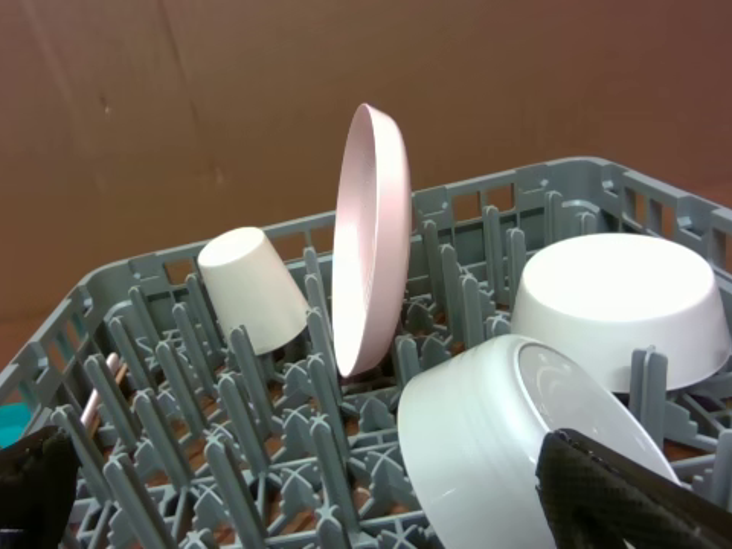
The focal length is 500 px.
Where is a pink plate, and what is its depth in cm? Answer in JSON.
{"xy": [360, 343], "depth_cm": 27.9}
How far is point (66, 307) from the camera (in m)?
0.419
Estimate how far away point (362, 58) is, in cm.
53.3
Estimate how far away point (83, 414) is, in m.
0.397
